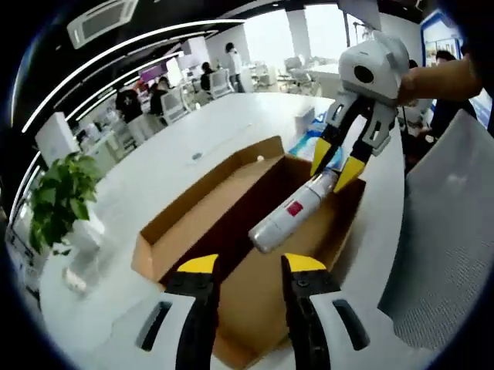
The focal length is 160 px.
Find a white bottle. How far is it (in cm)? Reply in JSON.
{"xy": [280, 223], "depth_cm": 15.6}
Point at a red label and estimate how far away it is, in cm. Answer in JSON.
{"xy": [296, 207], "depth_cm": 16.3}
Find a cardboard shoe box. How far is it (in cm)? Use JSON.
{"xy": [210, 220], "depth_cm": 23.5}
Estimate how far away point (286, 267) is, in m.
0.092
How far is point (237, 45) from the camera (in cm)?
404.4
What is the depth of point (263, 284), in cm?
22.2
